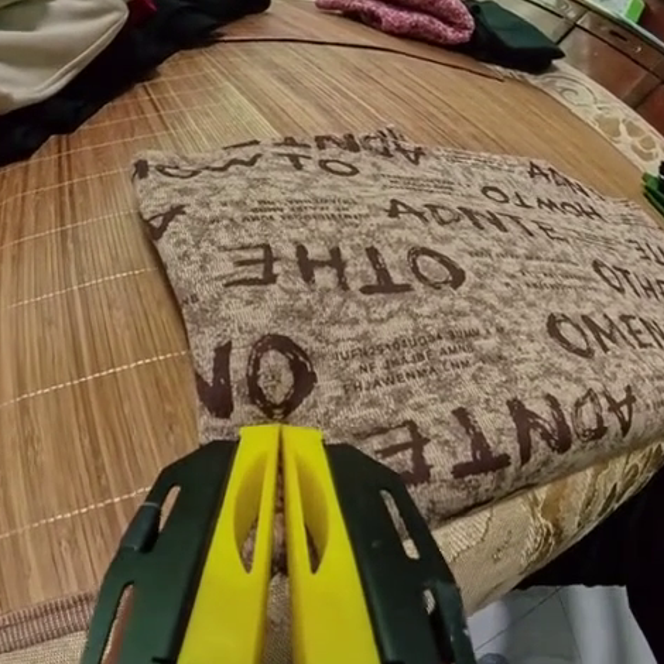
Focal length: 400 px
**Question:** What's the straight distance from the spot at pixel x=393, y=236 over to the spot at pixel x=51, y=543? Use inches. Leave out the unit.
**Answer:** 13.4

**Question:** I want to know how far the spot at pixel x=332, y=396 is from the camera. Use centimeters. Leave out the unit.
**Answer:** 22.6

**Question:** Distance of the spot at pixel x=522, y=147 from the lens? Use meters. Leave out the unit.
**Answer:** 0.706

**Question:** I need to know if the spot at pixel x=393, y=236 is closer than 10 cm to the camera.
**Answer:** No

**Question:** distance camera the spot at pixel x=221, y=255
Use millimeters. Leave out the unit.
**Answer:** 274

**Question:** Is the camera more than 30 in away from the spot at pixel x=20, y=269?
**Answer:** No

